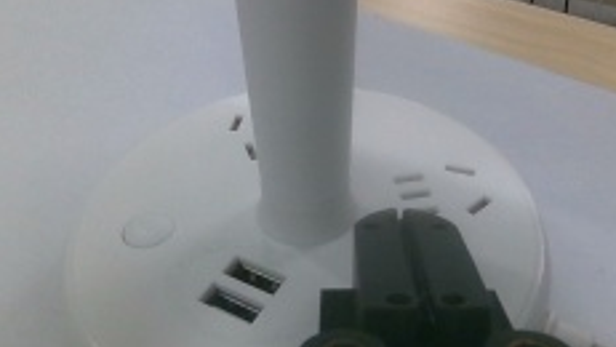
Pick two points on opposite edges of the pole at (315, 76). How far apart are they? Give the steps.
True span ≈ 2.0 cm
Edges: (246, 76), (353, 76)
Span in the image = 353 − 246 = 107 px
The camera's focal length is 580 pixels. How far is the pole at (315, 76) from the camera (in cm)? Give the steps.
Distance = focal length × true span / span in the image = 580 × 2.0 / 107 = 10.8 cm
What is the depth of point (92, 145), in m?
0.206
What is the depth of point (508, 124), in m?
0.217
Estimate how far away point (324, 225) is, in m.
0.130
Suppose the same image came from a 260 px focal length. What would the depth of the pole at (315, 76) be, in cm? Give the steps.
Distance = focal length × true span / span in the image = 260 × 2.0 / 107 = 4.9 cm
